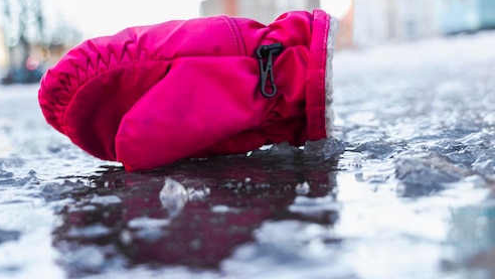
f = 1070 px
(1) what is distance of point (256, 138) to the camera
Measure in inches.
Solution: About 29.8 in from the camera.
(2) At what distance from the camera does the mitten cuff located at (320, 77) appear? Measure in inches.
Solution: I'd say 28.6 in.
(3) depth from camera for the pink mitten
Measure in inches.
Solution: About 28.0 in.
